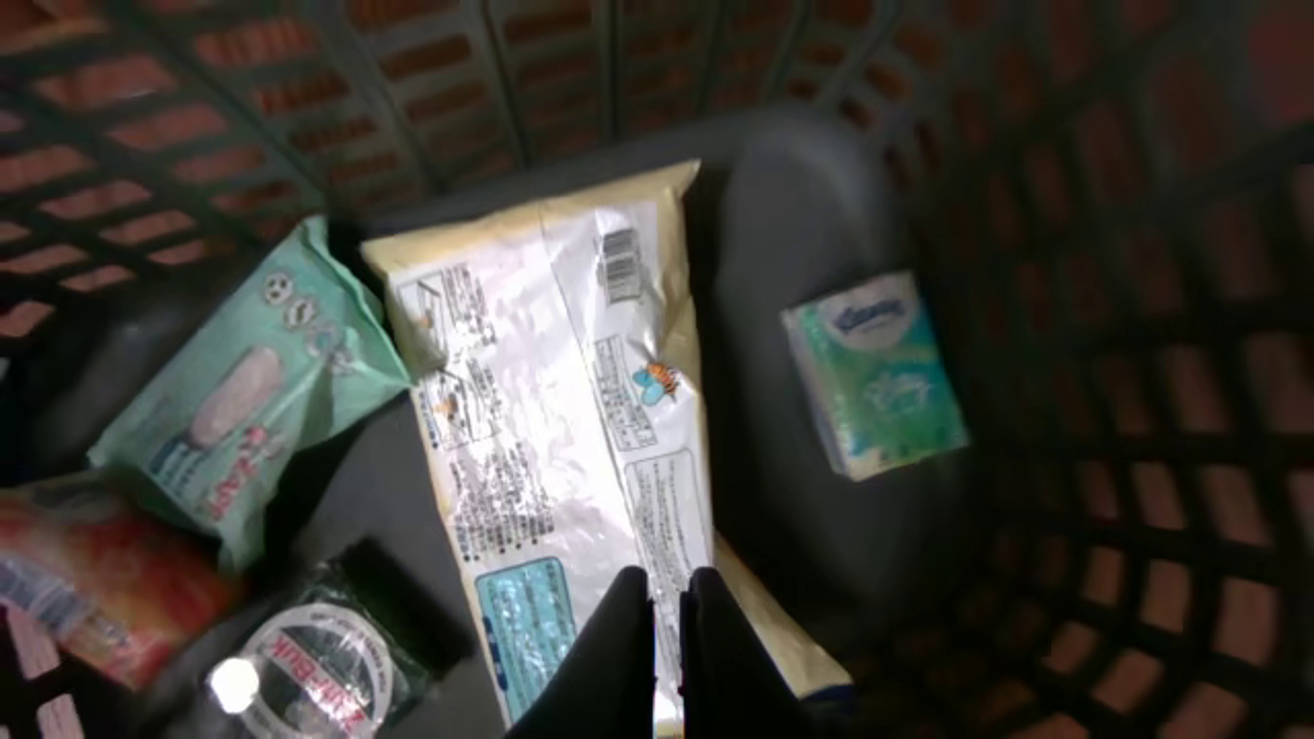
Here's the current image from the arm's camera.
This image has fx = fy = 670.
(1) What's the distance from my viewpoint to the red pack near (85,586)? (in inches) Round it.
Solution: 8 in.
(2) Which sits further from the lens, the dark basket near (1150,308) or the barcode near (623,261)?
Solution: The barcode is further.
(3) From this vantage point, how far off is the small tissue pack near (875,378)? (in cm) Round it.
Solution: About 26 cm from the camera.
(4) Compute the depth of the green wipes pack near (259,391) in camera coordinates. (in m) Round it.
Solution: Roughly 0.23 m.
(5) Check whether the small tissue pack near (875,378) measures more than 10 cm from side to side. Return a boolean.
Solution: False
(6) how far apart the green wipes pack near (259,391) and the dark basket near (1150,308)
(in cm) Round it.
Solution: It's about 28 cm.
